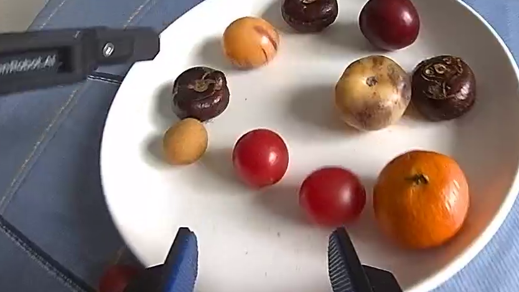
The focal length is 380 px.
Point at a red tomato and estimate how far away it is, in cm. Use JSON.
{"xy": [260, 153], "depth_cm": 19.8}
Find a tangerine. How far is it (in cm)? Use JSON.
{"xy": [422, 190], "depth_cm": 14.7}
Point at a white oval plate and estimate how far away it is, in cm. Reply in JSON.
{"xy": [263, 260], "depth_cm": 18.9}
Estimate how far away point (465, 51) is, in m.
0.217
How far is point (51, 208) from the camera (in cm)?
26.3
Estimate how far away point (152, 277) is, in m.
0.093
